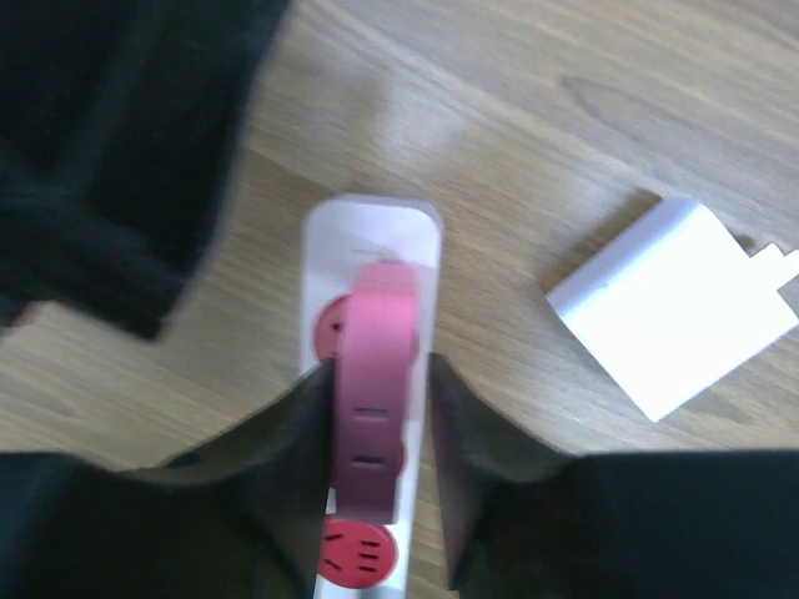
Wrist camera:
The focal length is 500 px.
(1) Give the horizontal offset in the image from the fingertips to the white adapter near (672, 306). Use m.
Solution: Something like 0.092 metres to the right.
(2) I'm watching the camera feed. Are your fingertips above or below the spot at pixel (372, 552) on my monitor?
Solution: The fingertips appear above the spot at pixel (372, 552) in the picture.
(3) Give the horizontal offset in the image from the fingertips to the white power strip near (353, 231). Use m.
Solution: Something like 0.010 metres to the left.
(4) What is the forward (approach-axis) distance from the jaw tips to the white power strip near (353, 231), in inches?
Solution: 1.6 inches ahead.
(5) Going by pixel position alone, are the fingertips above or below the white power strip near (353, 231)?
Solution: In the picture, the fingertips are below the white power strip near (353, 231).
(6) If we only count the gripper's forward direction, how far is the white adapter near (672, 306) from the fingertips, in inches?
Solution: Close to 0.7 inches.
